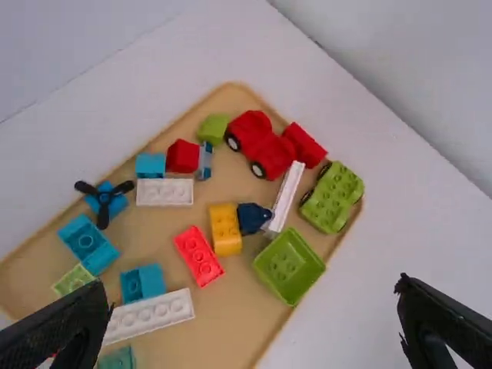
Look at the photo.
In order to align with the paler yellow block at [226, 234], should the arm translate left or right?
left
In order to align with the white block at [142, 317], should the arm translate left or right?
left
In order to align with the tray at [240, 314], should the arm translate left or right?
left
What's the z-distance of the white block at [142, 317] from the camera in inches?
12.0
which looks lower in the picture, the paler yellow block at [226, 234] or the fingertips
the fingertips
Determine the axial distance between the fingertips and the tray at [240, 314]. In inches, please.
6.8
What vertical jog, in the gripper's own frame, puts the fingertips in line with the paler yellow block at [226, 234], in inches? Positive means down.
5.1
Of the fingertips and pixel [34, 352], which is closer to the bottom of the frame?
pixel [34, 352]
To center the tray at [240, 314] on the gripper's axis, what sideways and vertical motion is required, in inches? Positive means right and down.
-0.6, 8.2
